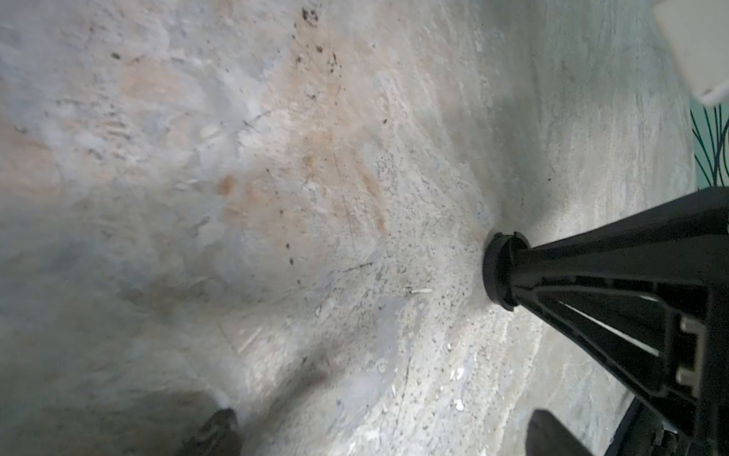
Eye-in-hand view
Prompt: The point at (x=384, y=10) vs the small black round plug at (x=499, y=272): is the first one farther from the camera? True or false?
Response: False.

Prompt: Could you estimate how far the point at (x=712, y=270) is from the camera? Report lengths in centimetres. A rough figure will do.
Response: 10 cm.

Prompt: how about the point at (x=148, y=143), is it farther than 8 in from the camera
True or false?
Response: False.

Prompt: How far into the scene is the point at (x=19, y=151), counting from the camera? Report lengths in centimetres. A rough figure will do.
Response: 8 cm.

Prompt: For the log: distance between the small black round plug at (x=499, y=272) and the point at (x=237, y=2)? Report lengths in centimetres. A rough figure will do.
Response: 15 cm.

